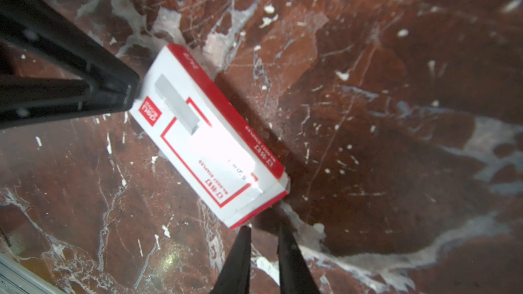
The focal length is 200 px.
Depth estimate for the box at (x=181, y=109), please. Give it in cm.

8.3 centimetres.

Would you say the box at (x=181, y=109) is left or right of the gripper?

Left.

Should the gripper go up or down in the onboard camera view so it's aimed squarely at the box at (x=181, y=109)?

Up.

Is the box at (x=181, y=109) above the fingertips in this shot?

Yes.

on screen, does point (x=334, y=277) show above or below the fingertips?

Below.

